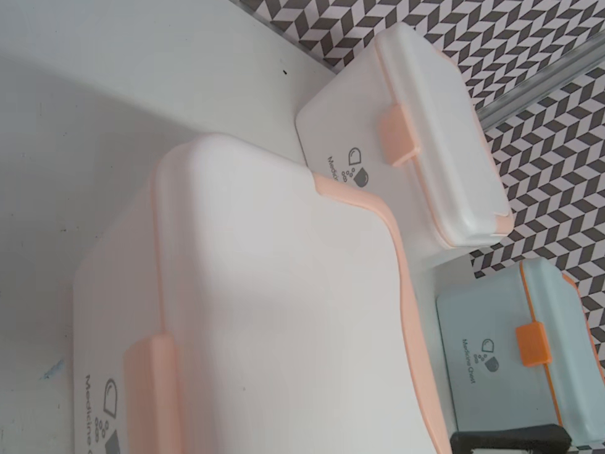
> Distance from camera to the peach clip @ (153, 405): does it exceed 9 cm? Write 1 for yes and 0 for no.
1
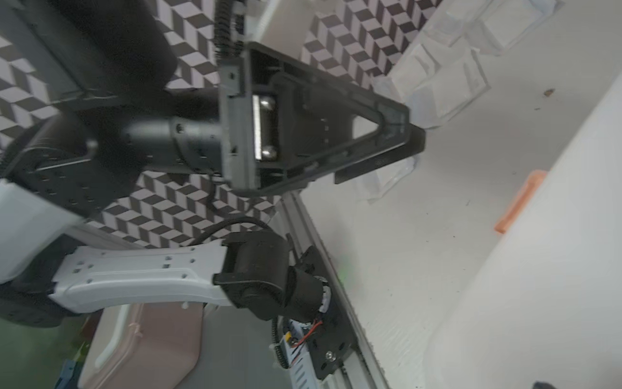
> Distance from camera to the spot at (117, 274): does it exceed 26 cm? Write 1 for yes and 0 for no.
1
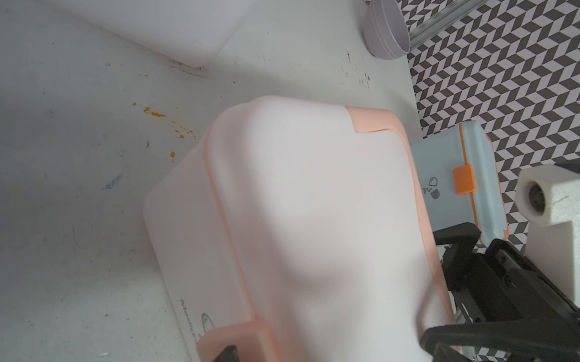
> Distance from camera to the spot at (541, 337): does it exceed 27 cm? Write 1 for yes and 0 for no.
0
